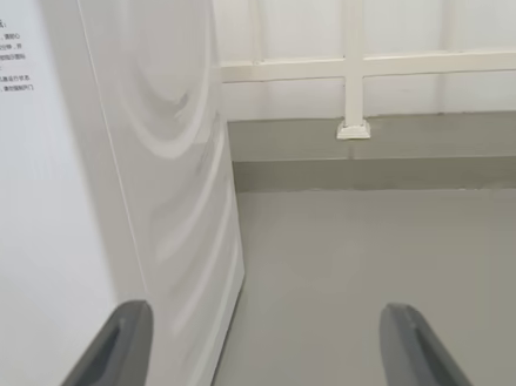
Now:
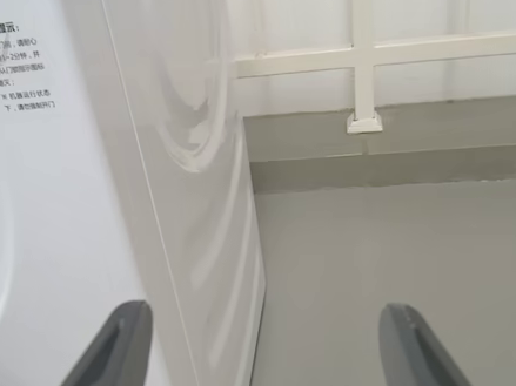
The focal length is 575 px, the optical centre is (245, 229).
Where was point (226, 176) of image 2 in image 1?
[202, 167]
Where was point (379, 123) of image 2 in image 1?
[366, 131]
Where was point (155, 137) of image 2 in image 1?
[125, 124]
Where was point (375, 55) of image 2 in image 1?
[364, 67]
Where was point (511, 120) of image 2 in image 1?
[493, 134]
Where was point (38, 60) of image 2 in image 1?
[20, 51]
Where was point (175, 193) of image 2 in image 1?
[144, 174]
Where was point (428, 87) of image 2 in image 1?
[418, 99]
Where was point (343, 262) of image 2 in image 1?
[319, 257]
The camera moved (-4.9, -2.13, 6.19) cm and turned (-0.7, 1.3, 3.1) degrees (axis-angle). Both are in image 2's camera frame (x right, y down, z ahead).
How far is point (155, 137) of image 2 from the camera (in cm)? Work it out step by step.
Same point in image 1: (125, 124)
Lens distortion: small
With the camera's turn undone = (125, 124) rotated by (0.7, -1.3, -3.1) degrees = (105, 123)
Disparity in x = 105 - 155 = -50 px
Pixels from centre = 105 - 245 = -140 px
Depth = (focal length * move right - pixels from centre * move ahead) / disparity = (575 * (-4.9) - (-140) * 6.19) / (-50) = (-2817.5 - (-866.6)) / (-50) = -1950.9 / (-50) = 39.0 cm
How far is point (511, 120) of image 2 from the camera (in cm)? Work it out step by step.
Same point in image 1: (493, 134)
Lens distortion: small
With the camera's turn undone = (493, 134) rotated by (0.7, -1.3, -3.1) degrees = (473, 115)
Disparity in x = 473 - 511 = -38 px
Pixels from centre = 473 - 245 = 228 px
Depth = (focal length * move right - pixels from centre * move ahead) / disparity = (575 * (-4.9) - 228 * 6.19) / (-38) = (-2817.5 - 1411.32) / (-38) = -4228.82 / (-38) = 111.3 cm
